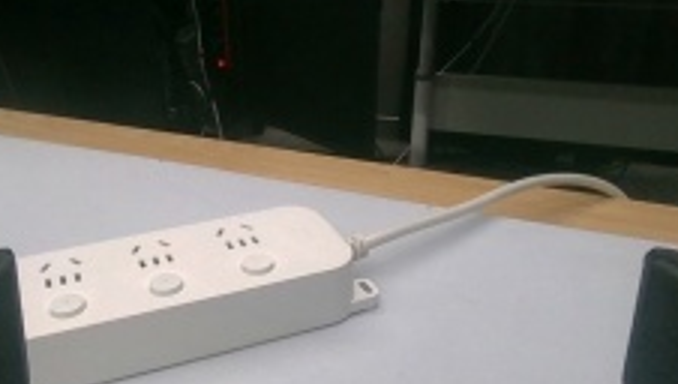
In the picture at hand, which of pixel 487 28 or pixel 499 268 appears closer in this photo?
pixel 499 268

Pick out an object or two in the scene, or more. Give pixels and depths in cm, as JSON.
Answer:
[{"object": "power strip", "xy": [181, 283], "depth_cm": 27.5}]

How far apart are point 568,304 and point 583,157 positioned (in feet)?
6.384

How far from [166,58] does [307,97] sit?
52.5cm

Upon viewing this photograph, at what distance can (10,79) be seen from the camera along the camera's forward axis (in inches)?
59.36

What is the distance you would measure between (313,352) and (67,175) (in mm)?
264

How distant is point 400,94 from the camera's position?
2.105 m

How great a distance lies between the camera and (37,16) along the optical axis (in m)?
1.485

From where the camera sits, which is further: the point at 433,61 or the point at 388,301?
the point at 433,61

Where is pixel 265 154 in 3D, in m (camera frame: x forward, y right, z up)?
(0.544, -0.062, 0.031)

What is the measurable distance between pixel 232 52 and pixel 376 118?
0.547m

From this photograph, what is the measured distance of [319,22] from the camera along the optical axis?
2118 mm

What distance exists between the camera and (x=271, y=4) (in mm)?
2160

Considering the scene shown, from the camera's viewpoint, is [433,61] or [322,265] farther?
[433,61]

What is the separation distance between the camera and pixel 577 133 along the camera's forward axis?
5.801 feet

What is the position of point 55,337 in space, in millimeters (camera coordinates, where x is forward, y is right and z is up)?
(244, -113, -58)

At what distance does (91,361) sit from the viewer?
25.6 cm

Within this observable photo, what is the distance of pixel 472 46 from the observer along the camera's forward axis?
6.881 feet
